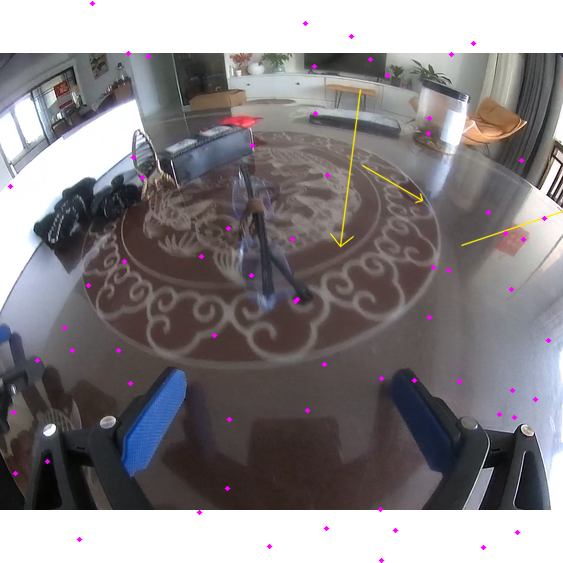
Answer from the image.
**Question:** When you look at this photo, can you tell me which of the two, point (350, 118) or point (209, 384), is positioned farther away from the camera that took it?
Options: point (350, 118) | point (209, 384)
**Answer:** point (350, 118)

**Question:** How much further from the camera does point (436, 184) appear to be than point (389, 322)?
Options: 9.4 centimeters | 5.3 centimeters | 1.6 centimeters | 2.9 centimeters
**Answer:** 9.4 centimeters

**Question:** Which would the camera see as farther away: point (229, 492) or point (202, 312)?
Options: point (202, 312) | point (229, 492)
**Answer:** point (202, 312)

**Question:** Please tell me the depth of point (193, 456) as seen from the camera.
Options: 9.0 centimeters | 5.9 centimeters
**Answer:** 9.0 centimeters

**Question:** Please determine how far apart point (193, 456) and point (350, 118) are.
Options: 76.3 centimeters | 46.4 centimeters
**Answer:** 46.4 centimeters

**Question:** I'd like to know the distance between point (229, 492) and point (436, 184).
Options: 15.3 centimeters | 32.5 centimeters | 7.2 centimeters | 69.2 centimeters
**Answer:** 32.5 centimeters

